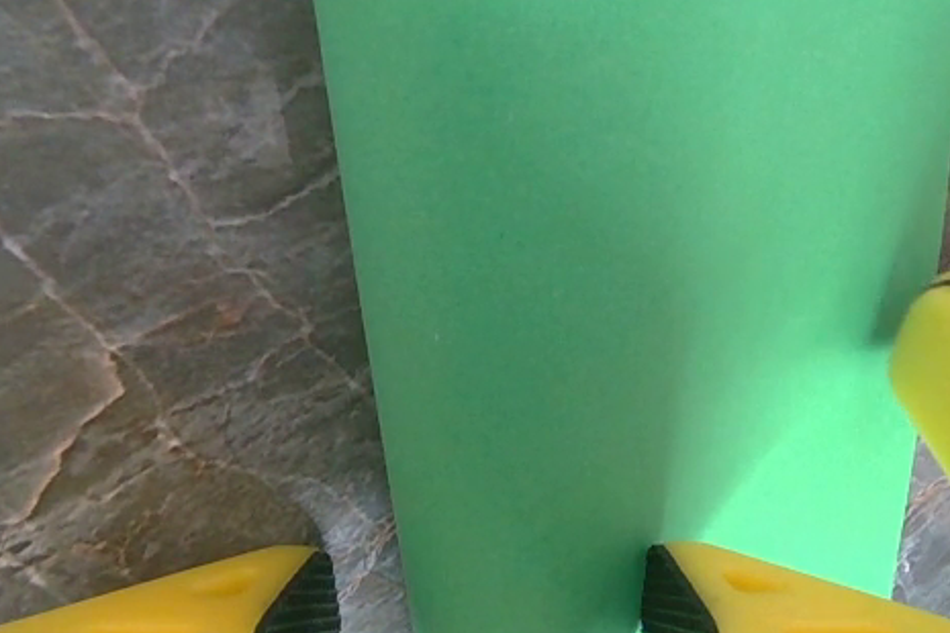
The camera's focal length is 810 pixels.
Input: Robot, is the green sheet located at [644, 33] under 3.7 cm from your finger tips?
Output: no
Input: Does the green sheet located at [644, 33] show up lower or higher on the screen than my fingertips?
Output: higher
